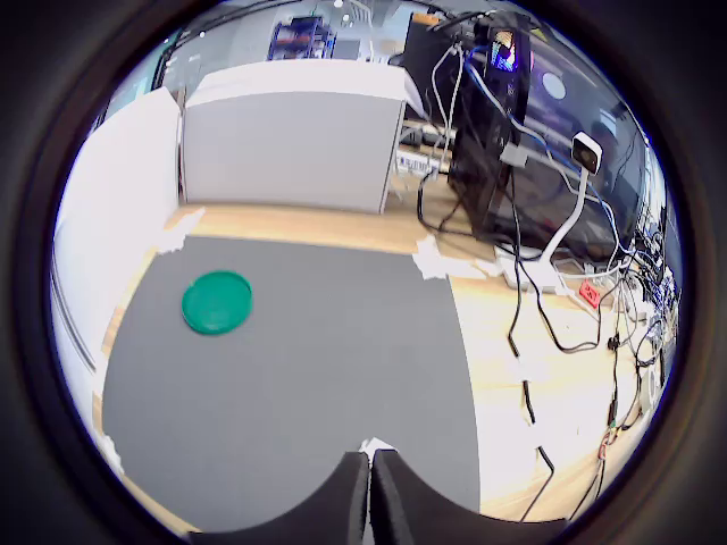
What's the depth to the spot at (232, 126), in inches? 14.1
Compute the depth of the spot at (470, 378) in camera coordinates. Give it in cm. 27.7
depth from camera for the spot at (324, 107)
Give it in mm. 351
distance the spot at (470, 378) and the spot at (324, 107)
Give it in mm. 359
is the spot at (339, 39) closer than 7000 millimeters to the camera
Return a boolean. true
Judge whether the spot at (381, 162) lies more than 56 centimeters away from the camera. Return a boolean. false
